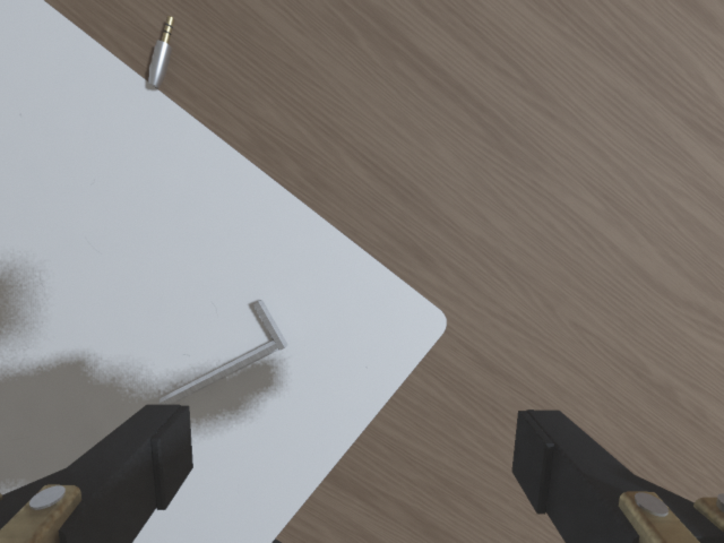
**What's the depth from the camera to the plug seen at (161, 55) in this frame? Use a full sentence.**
Along the camera's viewing axis, the plug seen at (161, 55) is 0.177 meters out.

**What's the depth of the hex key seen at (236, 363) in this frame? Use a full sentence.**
Along the camera's viewing axis, the hex key seen at (236, 363) is 0.202 meters out.

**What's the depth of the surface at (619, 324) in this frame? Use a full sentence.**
Along the camera's viewing axis, the surface at (619, 324) is 0.217 meters out.

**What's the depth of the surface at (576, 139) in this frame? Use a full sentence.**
Along the camera's viewing axis, the surface at (576, 139) is 0.201 meters out.

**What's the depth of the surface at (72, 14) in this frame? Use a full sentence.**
Along the camera's viewing axis, the surface at (72, 14) is 0.179 meters out.

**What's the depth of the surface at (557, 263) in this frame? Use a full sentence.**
Along the camera's viewing axis, the surface at (557, 263) is 0.210 meters out.

